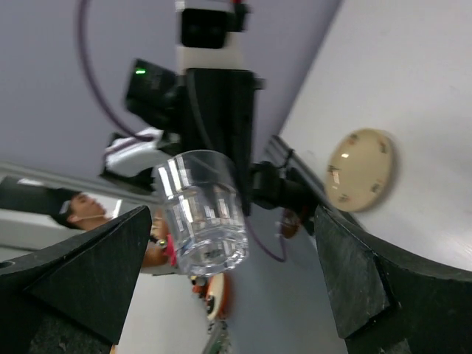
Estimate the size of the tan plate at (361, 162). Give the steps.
True size ≈ 14.9 cm
Edges: (347, 211), (371, 129)
Size in the image = √((371 − 347)² + (211 − 129)²) = 85 px
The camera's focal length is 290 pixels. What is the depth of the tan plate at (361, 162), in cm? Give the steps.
Depth = focal length × true size ÷ size in the image = 290 × 14.9 ÷ 85 = 50.8 cm
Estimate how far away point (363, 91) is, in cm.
56.7
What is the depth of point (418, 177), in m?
0.411
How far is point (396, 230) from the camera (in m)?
0.422
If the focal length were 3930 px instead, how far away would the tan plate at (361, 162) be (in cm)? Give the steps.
Depth = focal length × true size ÷ size in the image = 3930 × 14.9 ÷ 85 = 688.9 cm
